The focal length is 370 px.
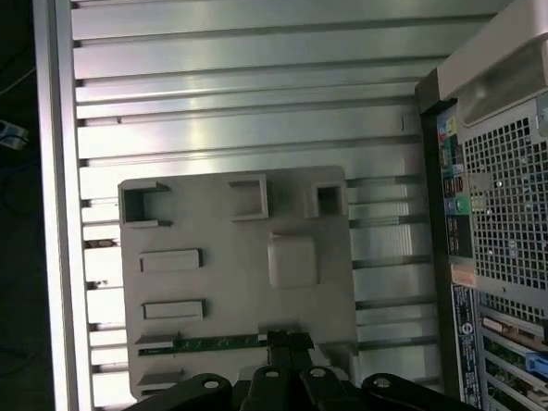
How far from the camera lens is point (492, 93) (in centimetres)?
26.6

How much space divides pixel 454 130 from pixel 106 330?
368 millimetres

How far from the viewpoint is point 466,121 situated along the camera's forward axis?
0.303 meters

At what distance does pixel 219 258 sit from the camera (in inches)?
13.58

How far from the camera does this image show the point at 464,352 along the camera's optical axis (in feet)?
1.117

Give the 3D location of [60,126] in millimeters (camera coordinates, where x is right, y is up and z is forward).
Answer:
(-211, 78, 355)

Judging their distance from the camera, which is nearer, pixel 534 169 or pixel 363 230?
pixel 534 169

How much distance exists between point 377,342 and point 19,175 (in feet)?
4.034

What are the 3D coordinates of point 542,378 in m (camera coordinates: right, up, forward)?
(0.172, -0.111, 0.236)

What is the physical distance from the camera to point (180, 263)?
1.098 ft

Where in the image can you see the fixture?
(249, 213)

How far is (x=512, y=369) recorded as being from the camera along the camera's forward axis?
0.934 ft

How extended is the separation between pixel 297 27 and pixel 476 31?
0.591 ft

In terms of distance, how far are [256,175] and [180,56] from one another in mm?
153

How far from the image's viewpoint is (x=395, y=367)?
356mm

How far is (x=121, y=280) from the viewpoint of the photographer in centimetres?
34.9

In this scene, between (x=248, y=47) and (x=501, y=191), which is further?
(x=248, y=47)
